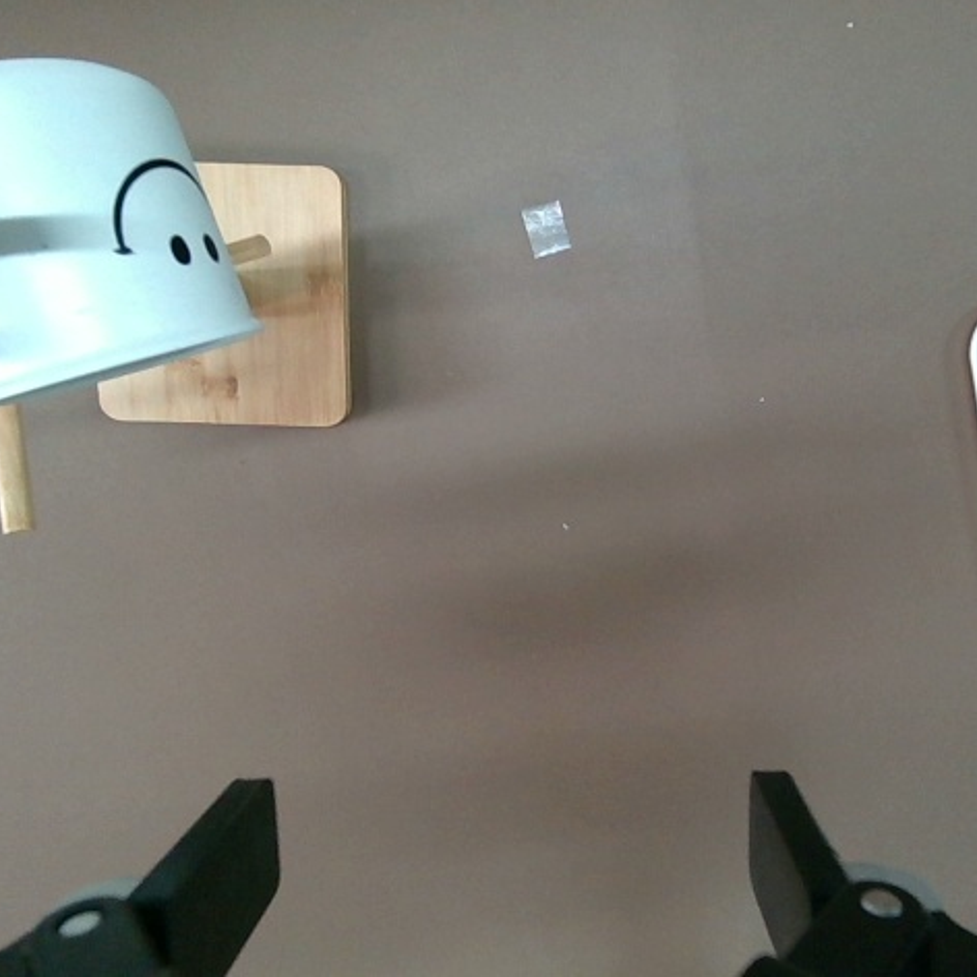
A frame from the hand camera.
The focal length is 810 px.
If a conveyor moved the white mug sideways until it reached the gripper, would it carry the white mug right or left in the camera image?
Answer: Right.
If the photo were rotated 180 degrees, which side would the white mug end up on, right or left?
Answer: Right.
